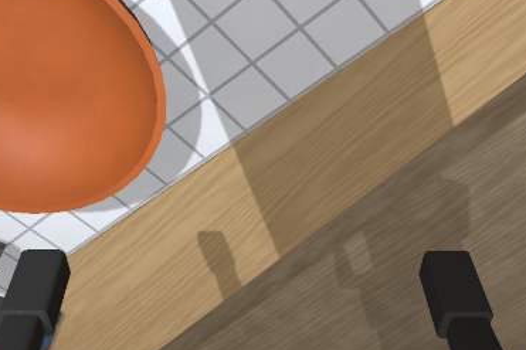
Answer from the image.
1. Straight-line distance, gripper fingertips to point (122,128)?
98 millimetres in a straight line.
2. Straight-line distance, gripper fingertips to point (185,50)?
99 millimetres in a straight line.
